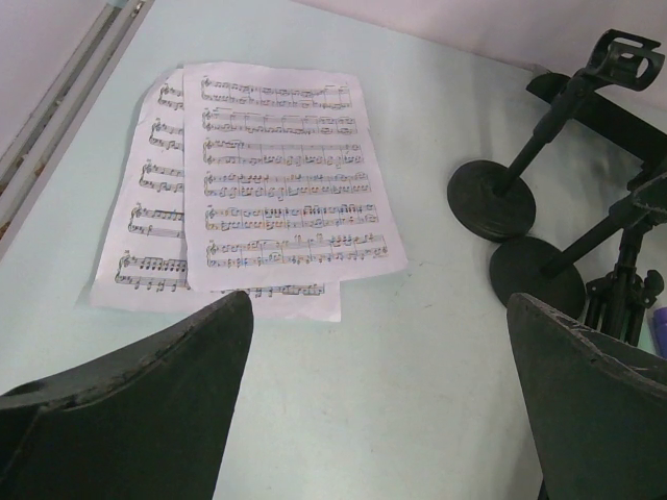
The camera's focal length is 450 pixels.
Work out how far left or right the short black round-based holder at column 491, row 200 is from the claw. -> right: 130 millimetres
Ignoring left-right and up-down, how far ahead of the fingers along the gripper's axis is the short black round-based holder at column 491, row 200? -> 294 millimetres
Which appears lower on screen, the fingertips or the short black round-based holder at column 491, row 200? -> the fingertips
